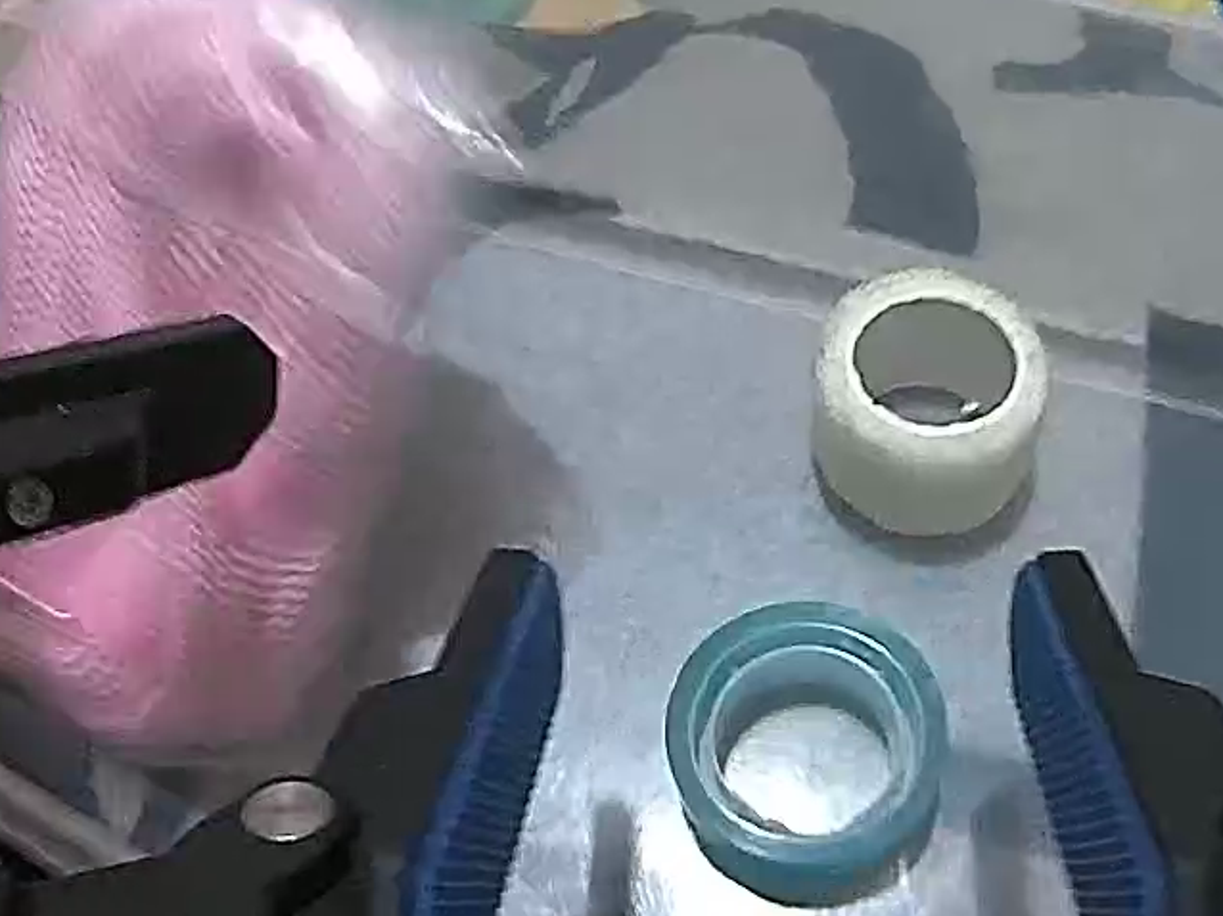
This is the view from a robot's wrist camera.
Which way does the white tape roll need to move, left or right, to be horizontally centred in the photo? Answer in JSON.
Answer:
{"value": "left"}
Would the white tape roll be narrow enough for fingers opened to 0.08m? Answer in JSON.
Answer:
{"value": true}
